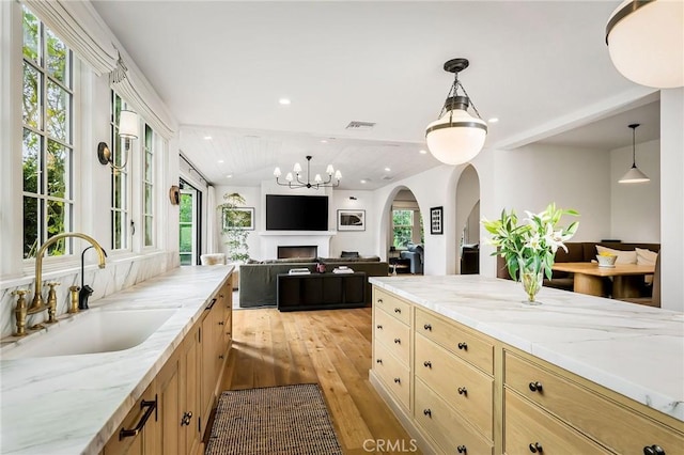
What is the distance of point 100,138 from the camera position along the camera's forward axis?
2.16 m

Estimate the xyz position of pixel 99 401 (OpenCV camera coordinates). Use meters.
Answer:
(-0.54, 0.39, 0.77)

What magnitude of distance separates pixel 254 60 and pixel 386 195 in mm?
7621

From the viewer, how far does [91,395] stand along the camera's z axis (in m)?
0.80

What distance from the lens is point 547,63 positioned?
2.72 meters

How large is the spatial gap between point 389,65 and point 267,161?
498cm

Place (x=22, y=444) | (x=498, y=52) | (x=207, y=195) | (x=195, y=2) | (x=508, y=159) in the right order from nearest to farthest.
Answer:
(x=22, y=444)
(x=195, y=2)
(x=498, y=52)
(x=508, y=159)
(x=207, y=195)

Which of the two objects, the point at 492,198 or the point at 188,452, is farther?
the point at 492,198

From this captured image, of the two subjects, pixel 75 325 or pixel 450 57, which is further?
pixel 450 57

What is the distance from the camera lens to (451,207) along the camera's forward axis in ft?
22.2

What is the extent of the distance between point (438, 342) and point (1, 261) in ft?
6.37

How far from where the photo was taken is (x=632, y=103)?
11.0 feet

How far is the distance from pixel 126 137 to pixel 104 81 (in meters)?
0.37

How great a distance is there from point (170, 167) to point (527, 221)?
3478 millimetres

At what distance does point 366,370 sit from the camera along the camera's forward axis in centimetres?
313

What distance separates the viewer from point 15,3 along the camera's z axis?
1393 millimetres

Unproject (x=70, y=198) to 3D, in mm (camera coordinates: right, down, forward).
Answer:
(-1521, -164, 1934)

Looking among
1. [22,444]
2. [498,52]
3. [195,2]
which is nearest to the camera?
[22,444]

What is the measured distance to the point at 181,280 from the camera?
108 inches

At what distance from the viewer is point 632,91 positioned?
3232 mm

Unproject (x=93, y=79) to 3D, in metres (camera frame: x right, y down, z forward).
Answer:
(-1.50, -0.89, 2.08)

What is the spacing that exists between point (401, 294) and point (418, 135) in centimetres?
317

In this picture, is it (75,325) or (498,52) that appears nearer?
(75,325)
